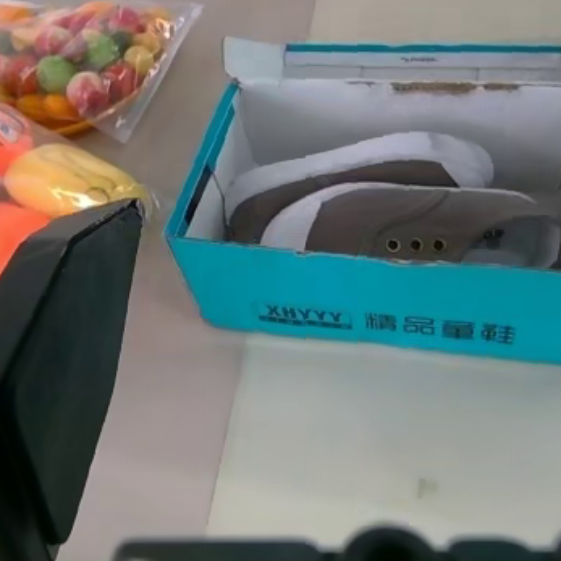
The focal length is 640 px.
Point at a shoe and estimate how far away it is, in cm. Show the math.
Location: (404, 157)
Opposite edges: (227, 211), (483, 149)
Size in the image = sqrt((483 - 227)^2 + (211 - 149)^2) = 263 px
Actual size ≈ 14.6 cm
Distance = focal length * actual size / size in the image = 640 * 14.6 / 263 = 35.5 cm
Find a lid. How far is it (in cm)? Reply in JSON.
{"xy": [249, 60], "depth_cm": 39.1}
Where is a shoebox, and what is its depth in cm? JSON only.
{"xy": [296, 101], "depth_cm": 38.6}
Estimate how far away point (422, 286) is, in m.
0.295
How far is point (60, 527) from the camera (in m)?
0.069
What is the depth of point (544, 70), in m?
0.359
